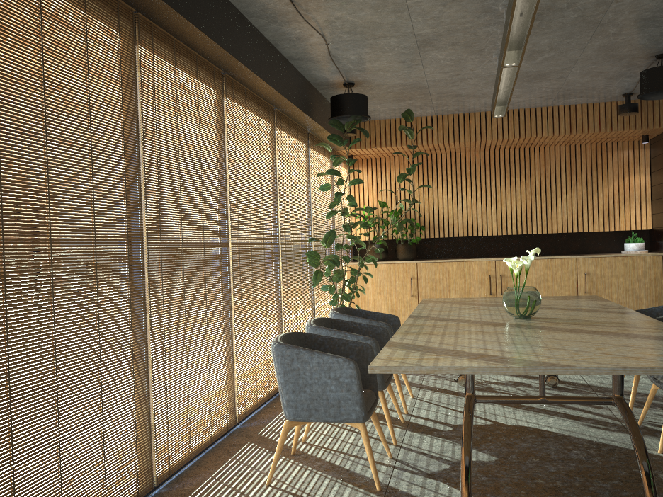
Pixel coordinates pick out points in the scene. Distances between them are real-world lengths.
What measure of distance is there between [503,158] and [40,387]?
29.2 feet

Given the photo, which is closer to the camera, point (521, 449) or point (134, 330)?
point (134, 330)

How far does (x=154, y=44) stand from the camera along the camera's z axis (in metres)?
4.22

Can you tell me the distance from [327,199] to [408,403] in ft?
13.2

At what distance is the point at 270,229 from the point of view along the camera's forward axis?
6832 mm

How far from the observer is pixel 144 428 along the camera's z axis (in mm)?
3911

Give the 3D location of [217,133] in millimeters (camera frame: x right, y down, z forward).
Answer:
(-953, -958, 5251)

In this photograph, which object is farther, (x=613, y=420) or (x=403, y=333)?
(x=613, y=420)

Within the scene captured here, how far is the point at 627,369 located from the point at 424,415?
290 centimetres

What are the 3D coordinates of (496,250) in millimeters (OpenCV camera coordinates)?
(2815, 31, 10723)

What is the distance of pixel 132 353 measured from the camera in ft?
12.4

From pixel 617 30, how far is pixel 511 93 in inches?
49.7

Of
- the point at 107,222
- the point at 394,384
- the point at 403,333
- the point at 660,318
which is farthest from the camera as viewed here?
the point at 394,384

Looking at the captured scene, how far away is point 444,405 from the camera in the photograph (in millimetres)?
5923

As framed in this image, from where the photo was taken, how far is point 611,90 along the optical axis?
8.38 metres

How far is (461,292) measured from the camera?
33.0 ft

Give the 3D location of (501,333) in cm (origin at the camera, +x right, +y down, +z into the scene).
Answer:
(112, 56, 412)

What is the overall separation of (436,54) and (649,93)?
2344 mm

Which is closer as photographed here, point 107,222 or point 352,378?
point 107,222

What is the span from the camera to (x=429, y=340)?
3.93m

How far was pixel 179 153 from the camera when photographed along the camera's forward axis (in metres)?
4.53

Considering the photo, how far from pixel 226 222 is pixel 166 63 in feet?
4.88

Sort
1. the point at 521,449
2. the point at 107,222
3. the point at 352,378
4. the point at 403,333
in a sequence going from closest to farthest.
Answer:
the point at 107,222 < the point at 352,378 < the point at 403,333 < the point at 521,449
